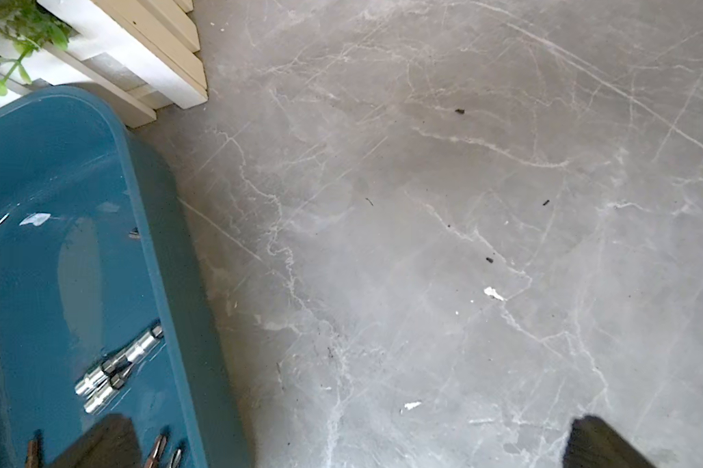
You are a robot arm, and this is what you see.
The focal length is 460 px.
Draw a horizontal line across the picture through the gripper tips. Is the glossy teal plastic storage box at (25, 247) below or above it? above
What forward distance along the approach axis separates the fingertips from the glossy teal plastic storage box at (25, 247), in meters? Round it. 0.18 meters
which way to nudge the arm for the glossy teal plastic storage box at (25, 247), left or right left
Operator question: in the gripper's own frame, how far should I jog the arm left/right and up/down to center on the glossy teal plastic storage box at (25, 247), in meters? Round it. left 0.21 meters; down 0.08 meters
